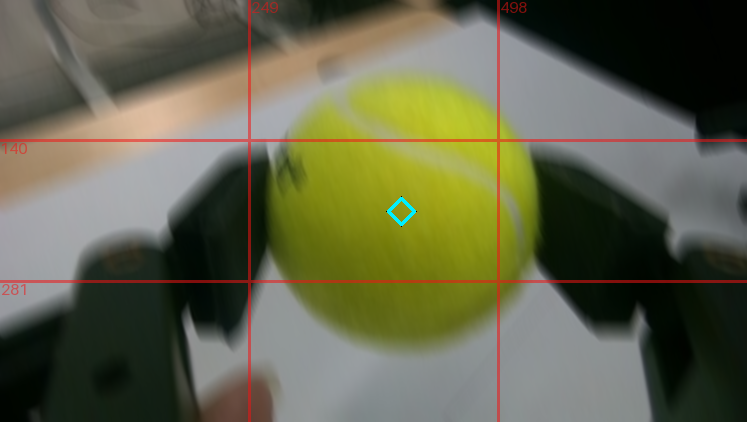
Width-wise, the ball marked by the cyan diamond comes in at 6.7 centimeters.
